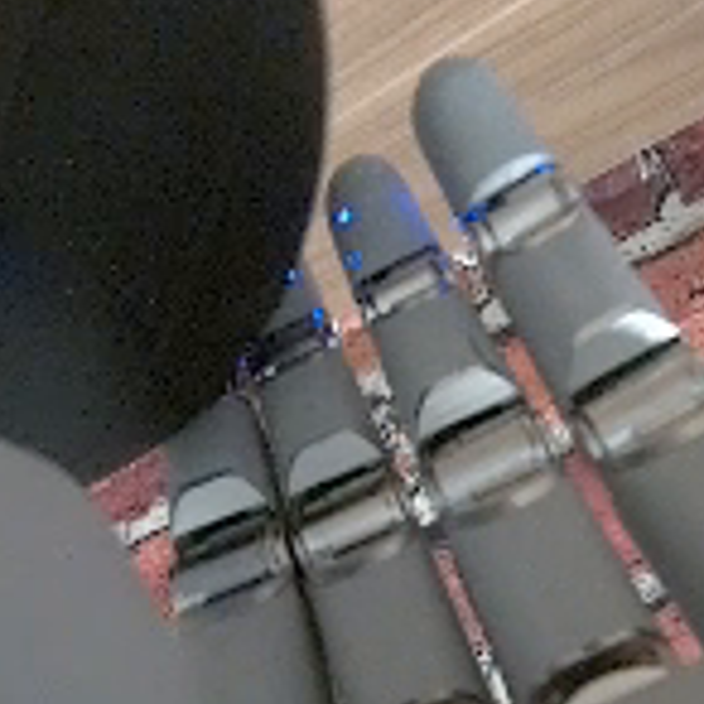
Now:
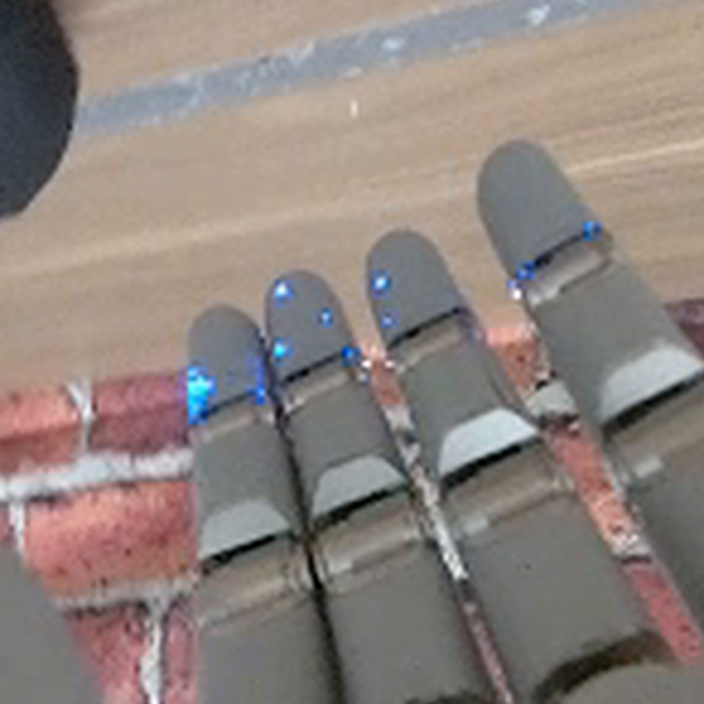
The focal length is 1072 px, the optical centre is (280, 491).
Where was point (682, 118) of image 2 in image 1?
out of view
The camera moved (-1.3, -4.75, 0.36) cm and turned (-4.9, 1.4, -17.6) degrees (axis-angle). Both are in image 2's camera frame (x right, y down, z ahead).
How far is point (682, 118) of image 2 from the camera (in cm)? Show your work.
In image 1: out of view, so can't triangulate
Depth: about 32.3 cm
